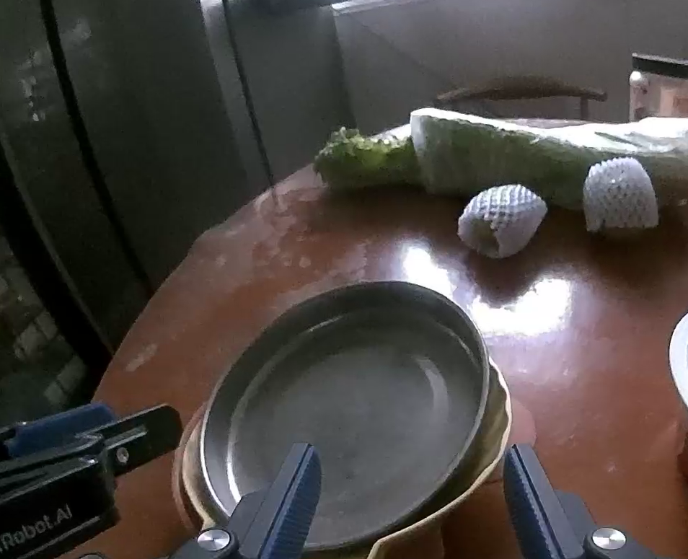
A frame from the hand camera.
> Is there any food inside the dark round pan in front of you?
No, it's empty.
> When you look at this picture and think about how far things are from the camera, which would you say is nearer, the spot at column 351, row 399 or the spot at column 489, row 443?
The spot at column 489, row 443
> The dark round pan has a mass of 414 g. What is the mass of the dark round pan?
414 g
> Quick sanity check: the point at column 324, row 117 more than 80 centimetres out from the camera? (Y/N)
Y
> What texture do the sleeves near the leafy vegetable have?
They have a white, net-like foam texture.
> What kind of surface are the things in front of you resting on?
They are on a glossy reddish-brown table with a curved edge.
